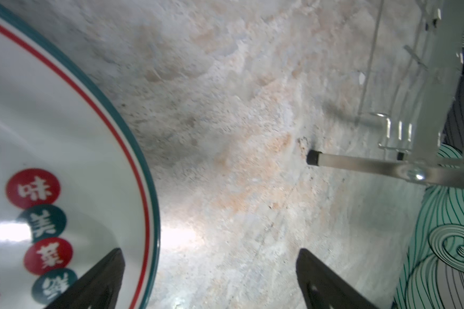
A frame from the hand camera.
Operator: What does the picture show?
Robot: A white plate with a green rim and red line sits on a mottled stone-look surface, with a metal rack-like object at the upper right and green swirl-patterned material at the right edge.
Operator: How far are the gripper fingertips from the green-rimmed plate at (x=42, y=129)?
Robot: ~97 mm
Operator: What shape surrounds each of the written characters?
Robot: Circle
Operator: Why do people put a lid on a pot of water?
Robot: To make it boil faster
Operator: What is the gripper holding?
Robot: The gripper isn't holding anything.
